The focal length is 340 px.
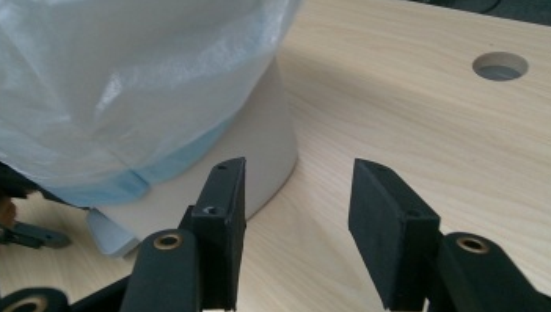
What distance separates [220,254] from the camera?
0.242 feet

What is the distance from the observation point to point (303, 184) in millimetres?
321

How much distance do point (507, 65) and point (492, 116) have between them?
3.52 inches

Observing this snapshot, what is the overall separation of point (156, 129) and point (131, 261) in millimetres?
190

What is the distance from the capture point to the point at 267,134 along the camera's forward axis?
0.879 feet

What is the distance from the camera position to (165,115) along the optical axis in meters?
0.176

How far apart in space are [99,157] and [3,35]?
0.069m

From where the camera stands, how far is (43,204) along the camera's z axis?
1.275 feet

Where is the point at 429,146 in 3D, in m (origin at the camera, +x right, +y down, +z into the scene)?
(0.140, -0.009, 0.316)

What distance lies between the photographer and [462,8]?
1.522 meters

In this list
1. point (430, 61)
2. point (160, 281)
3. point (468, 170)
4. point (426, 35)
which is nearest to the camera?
point (160, 281)

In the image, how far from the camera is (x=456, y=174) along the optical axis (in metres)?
0.291

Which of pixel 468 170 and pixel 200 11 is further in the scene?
pixel 468 170

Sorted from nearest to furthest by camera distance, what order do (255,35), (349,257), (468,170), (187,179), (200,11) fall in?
(200,11) → (255,35) → (187,179) → (349,257) → (468,170)

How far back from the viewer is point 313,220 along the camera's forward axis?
295 mm

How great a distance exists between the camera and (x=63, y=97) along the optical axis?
0.143m

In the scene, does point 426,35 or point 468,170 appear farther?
point 426,35

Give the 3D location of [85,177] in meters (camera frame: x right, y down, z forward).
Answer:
(-0.105, 0.012, 0.184)

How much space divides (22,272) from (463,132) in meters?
0.451

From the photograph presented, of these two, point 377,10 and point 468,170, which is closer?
point 468,170

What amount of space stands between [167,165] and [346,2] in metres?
0.430

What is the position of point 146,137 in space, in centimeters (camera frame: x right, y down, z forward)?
(-6.8, -1.0, 17.8)

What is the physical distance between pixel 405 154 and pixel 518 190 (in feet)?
0.292
